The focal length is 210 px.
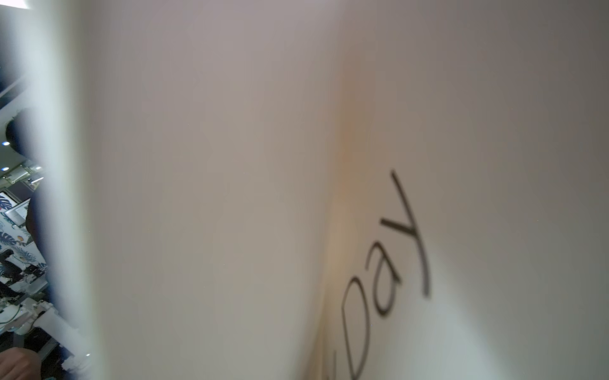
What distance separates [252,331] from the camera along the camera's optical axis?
2.84 inches

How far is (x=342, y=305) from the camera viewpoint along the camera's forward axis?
0.457ft

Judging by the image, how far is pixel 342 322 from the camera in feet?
0.247

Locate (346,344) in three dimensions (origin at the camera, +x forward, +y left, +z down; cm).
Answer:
(6.7, -1.5, 4.6)

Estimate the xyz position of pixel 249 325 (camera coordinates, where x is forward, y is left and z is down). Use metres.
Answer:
(0.129, 0.030, 0.078)

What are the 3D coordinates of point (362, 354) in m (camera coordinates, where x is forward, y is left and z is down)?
(0.063, -0.019, 0.046)

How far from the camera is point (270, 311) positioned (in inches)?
5.12

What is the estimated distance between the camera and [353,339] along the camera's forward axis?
0.068 metres

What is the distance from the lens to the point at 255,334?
71 millimetres

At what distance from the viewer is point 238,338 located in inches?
4.94

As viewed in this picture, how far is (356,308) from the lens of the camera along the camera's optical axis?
0.124 m

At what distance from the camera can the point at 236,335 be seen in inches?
4.98
